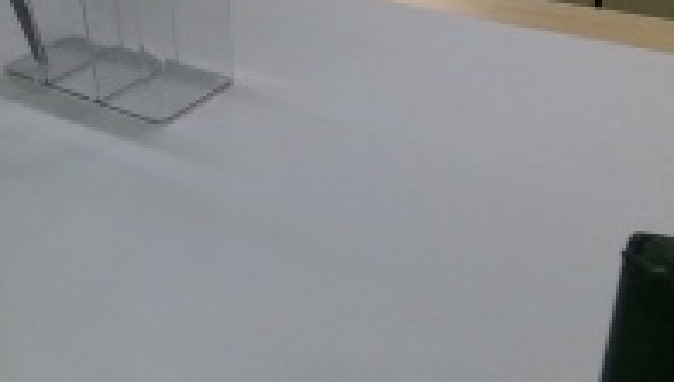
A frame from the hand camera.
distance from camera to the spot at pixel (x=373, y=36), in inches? Approximately 17.0 inches
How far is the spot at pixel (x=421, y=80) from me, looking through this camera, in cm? Approximately 38.5 centimetres
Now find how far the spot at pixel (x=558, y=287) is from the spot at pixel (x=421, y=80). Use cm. Approximately 15.6 centimetres
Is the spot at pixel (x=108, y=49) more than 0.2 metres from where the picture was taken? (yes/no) Yes
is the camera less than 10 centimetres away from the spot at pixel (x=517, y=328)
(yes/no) No
